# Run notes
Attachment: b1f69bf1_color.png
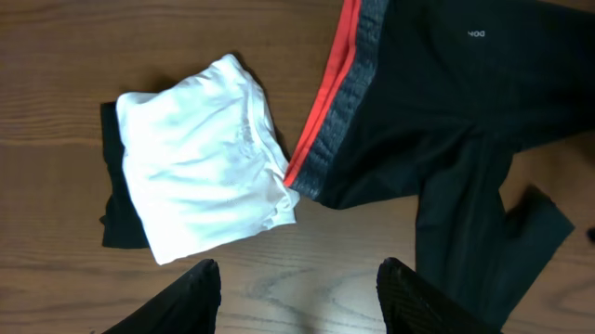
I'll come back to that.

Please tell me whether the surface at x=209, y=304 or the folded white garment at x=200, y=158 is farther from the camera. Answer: the folded white garment at x=200, y=158
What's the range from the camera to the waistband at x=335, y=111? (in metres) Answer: 0.426 metres
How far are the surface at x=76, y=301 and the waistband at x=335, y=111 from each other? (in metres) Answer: 0.480 metres
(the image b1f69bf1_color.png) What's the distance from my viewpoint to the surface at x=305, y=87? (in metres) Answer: 0.440 metres
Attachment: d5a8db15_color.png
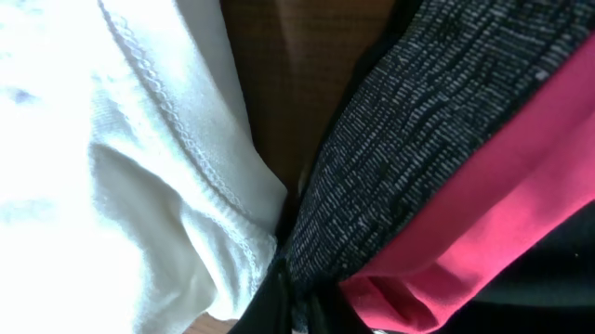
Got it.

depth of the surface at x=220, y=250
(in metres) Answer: 0.083 metres
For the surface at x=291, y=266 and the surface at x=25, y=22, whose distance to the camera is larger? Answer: the surface at x=291, y=266
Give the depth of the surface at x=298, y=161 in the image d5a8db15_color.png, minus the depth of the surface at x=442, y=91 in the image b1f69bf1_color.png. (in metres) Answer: -0.317 metres
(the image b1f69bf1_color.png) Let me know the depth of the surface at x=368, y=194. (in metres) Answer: 0.421 metres
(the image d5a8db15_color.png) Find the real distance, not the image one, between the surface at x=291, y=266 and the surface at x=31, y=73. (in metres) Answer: 0.074 metres
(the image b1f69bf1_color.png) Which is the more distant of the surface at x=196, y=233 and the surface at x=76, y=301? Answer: the surface at x=76, y=301
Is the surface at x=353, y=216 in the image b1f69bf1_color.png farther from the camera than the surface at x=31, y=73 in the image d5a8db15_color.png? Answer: yep
